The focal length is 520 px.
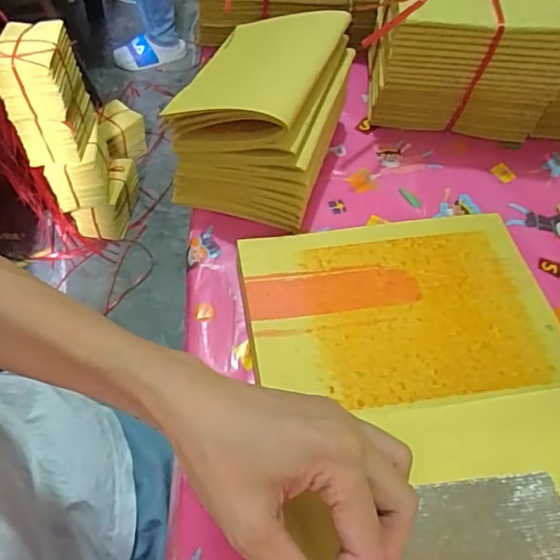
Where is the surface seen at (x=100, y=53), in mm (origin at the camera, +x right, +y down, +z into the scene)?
(-576, -725, 1607)

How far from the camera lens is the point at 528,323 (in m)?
0.409

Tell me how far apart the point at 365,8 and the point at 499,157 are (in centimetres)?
20.6

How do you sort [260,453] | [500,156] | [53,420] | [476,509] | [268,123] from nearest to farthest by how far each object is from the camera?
1. [260,453]
2. [476,509]
3. [268,123]
4. [53,420]
5. [500,156]

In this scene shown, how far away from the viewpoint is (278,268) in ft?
1.365

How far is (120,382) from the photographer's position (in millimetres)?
259

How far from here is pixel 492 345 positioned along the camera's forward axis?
40.0 cm

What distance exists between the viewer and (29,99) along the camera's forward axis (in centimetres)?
99.3

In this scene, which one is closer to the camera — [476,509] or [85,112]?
[476,509]

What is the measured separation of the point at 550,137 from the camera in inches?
21.37

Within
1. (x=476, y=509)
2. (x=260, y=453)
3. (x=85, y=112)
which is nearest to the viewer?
(x=260, y=453)

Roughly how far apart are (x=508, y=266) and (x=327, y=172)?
18.1 centimetres

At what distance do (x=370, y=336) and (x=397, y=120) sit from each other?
0.249 metres

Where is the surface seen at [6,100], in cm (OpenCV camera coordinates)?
(-54.4, -35.6, 99.2)

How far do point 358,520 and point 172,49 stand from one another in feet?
5.439

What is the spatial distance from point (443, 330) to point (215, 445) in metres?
0.222

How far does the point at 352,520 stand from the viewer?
23.5 cm

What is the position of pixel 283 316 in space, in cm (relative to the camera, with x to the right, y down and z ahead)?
(0.2, 2.7, 39.6)

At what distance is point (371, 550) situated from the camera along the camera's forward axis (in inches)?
9.19

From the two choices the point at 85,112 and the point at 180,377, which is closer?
the point at 180,377

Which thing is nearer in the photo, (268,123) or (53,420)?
(268,123)

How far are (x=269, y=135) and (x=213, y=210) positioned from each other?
0.104 meters

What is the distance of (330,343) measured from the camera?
388 millimetres
